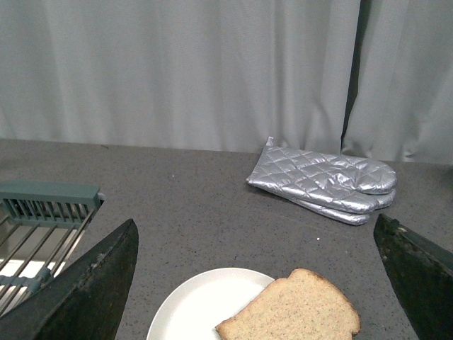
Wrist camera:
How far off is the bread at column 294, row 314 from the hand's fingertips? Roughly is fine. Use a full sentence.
The Euclidean distance from the gripper fingertips to the bread at column 294, row 314 is 0.26 m.
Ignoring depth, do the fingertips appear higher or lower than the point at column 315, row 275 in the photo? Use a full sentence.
The fingertips are higher in the photo.
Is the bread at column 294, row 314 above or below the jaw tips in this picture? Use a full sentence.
In the picture, the bread at column 294, row 314 is below the jaw tips.
